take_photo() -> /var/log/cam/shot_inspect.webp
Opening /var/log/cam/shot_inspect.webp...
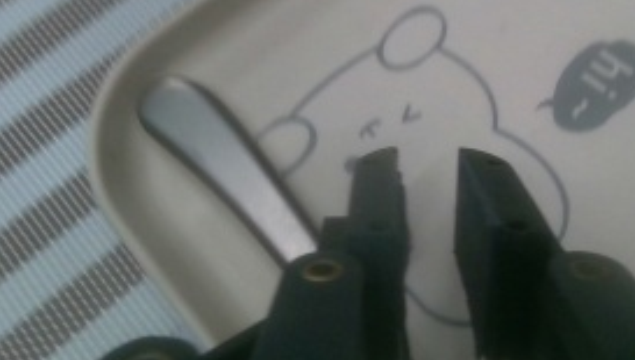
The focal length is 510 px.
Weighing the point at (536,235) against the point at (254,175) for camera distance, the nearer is the point at (536,235).
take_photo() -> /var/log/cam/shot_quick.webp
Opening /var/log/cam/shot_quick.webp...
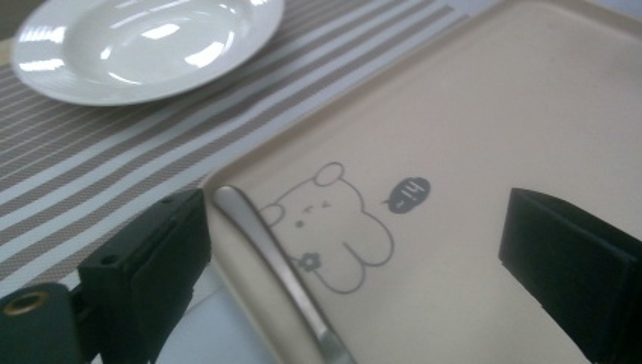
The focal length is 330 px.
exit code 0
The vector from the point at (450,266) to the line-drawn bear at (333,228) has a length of 7 cm.
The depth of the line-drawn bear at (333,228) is 19 cm.
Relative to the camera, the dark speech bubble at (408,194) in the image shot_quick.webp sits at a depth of 20 cm.
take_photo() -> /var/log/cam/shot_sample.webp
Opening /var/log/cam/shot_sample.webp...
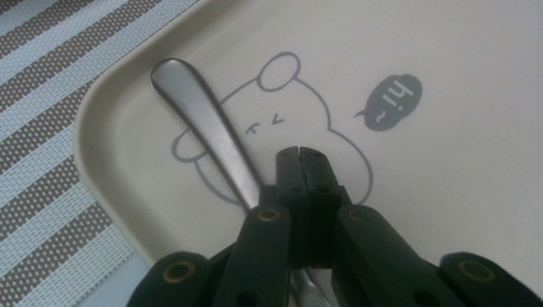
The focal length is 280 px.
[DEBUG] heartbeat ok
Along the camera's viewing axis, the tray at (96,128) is 11 cm out.
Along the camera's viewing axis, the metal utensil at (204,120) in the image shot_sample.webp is 11 cm out.
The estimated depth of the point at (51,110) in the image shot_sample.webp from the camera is 12 cm.
